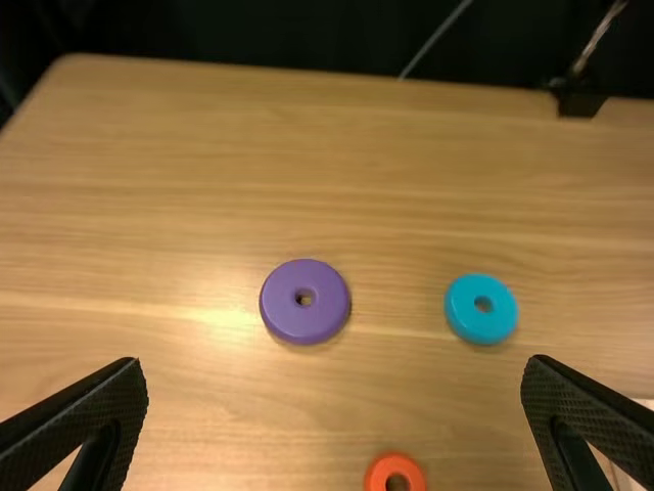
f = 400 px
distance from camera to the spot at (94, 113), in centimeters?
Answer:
48.0 cm
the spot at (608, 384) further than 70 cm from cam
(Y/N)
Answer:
N
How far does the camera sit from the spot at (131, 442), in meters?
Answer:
0.076 m
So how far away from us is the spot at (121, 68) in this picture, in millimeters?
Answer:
527 mm
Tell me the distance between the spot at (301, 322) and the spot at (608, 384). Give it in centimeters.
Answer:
25.9 cm
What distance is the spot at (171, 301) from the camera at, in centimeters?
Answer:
35.5 cm
